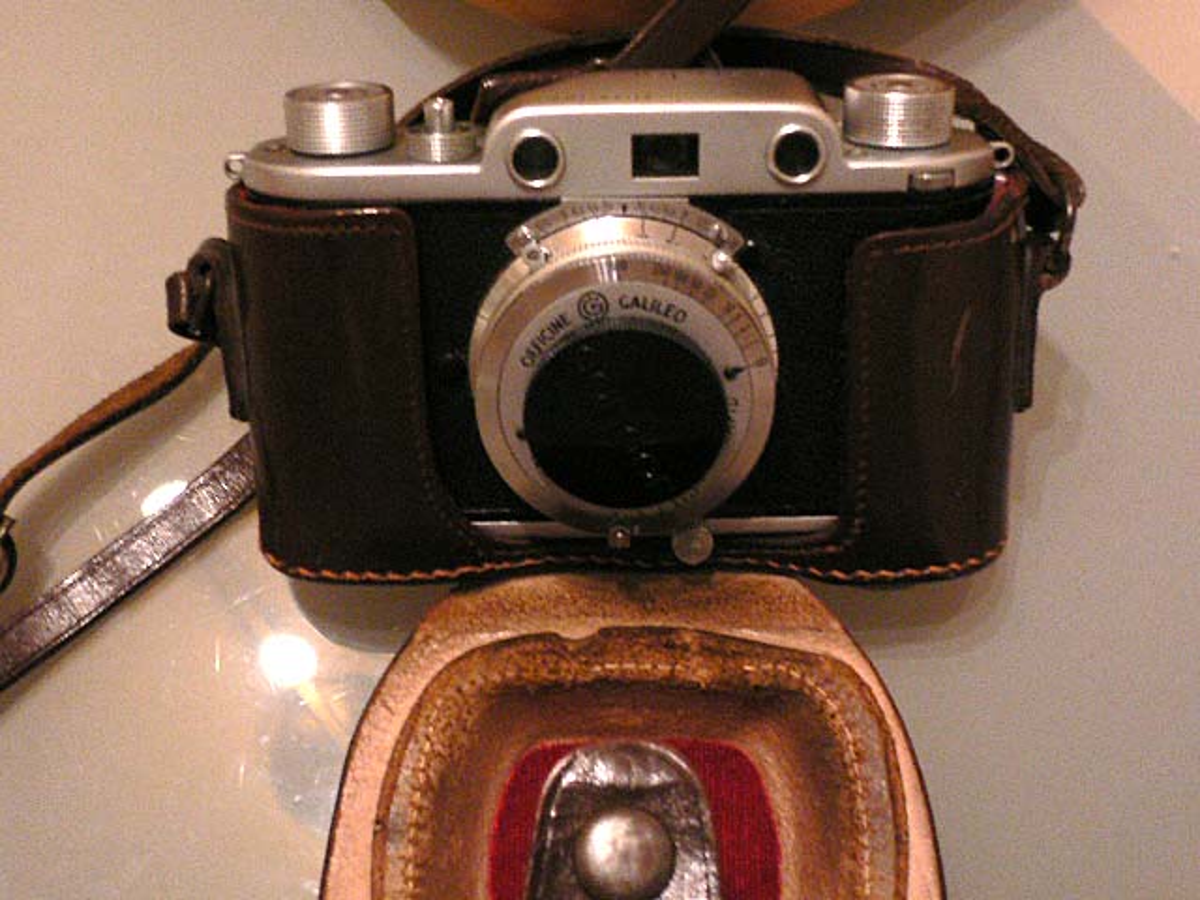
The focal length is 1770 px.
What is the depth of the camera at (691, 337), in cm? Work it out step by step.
Opposite edges: (191, 275), (1066, 275)
True size ≈ 15.1 cm
Apparent size = 1066 - 191 = 875 px
Depth = focal length * true size / apparent size = 1770 * 15.1 / 875 = 30.5 cm
